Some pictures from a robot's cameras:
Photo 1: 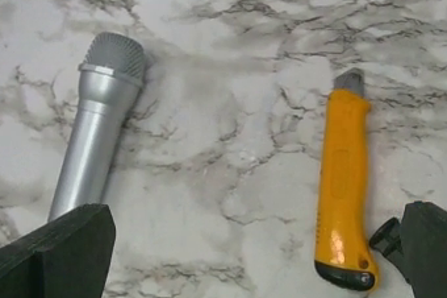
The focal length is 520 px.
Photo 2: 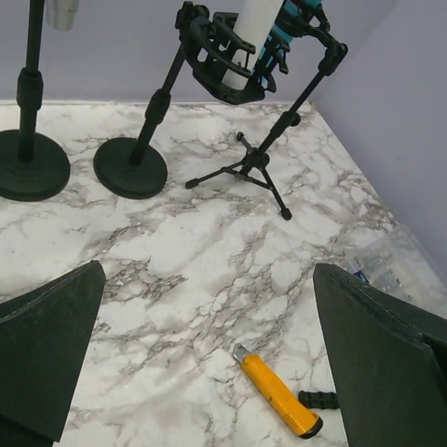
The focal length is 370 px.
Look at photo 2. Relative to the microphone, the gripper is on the right.
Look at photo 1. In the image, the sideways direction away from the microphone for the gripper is right.
